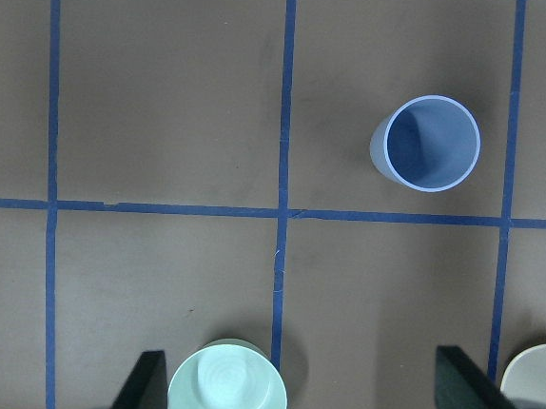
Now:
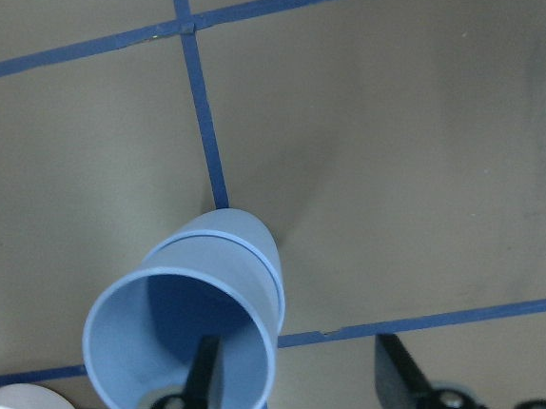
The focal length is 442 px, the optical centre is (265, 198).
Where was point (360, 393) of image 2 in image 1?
[122, 255]
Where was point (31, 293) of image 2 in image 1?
out of view
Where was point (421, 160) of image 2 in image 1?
[189, 95]
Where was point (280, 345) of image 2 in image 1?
[73, 208]
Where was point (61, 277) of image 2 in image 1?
out of view
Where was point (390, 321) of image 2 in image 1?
[152, 203]
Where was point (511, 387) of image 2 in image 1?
[226, 269]
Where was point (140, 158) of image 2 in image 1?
[5, 52]
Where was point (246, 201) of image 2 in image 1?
[71, 97]
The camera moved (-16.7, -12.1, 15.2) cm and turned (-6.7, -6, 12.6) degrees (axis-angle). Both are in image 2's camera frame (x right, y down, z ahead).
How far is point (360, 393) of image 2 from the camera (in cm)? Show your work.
Match in image 1: (122, 255)
Lens distortion: small
Corrected for the turn = (122, 255) rotated by (6.7, 6, -12.6) degrees = (182, 226)
Disparity in x = 182 - 360 = -178 px
Pixels from centre = 182 - 265 = -83 px
Depth = (focal length × move right - pixels from centre × move ahead) / disparity = (442 × (-16.7) - (-83) × 15.2) / (-178) = (-7381.4 - (-1261.6)) / (-178) = -6119.8 / (-178) = 34.4 cm
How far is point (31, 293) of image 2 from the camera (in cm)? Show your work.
Match in image 1: out of view, so can't triangulate
Estimated depth ≈ 34.9 cm
